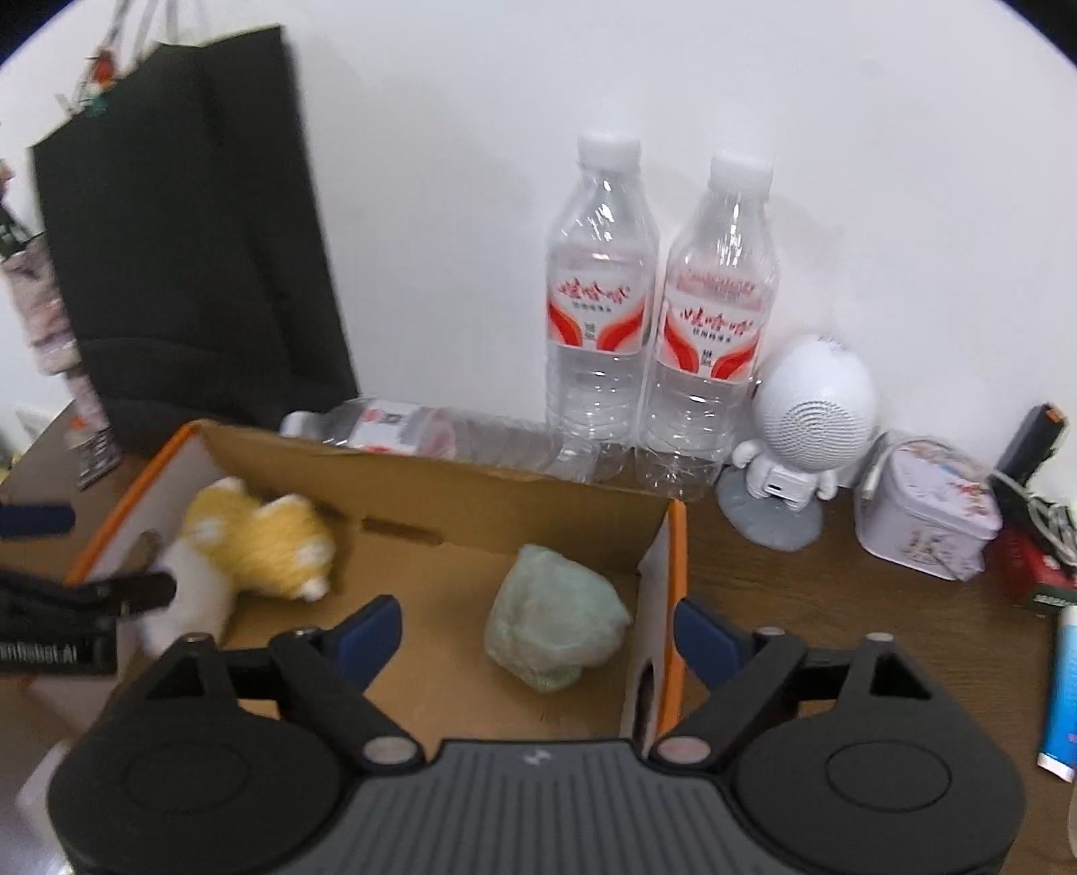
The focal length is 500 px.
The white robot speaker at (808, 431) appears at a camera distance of 10.0 inches.
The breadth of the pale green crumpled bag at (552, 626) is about 2.5 inches.
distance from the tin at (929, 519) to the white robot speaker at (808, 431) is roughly 4.9 inches
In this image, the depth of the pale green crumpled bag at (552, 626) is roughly 8.7 inches.
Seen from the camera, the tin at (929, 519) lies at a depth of 10.4 inches.
